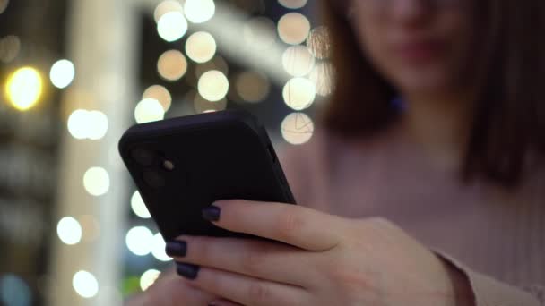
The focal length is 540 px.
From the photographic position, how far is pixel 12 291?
1.06 meters

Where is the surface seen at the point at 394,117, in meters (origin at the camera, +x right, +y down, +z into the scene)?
(0.19, -0.05, 0.83)

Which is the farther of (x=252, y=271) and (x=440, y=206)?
(x=440, y=206)

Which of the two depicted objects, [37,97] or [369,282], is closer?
[369,282]

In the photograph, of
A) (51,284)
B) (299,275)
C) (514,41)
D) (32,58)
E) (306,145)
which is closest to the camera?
(299,275)

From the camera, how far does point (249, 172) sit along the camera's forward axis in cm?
32

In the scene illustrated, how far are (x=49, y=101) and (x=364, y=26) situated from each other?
754 millimetres

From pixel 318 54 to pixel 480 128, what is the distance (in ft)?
0.93

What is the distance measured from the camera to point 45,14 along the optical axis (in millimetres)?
1170

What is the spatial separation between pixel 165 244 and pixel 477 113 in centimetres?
45

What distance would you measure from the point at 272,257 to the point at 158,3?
120 centimetres

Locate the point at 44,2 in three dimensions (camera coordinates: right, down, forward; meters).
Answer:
(-0.50, -0.33, 1.17)

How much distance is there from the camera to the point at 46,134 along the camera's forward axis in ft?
3.99

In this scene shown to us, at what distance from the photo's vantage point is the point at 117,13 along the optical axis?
53.3 inches

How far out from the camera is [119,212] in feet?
4.35

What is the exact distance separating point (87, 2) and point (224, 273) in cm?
114

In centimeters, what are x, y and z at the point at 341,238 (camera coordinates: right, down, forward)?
(4, 5, 31)

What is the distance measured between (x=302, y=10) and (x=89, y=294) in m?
0.89

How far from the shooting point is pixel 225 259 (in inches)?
12.9

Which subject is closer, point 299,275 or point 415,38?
point 299,275

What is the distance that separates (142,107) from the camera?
1.30 m

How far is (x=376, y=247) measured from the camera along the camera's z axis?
322 mm

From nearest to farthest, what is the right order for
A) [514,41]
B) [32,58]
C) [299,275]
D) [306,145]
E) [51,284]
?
[299,275]
[514,41]
[306,145]
[32,58]
[51,284]
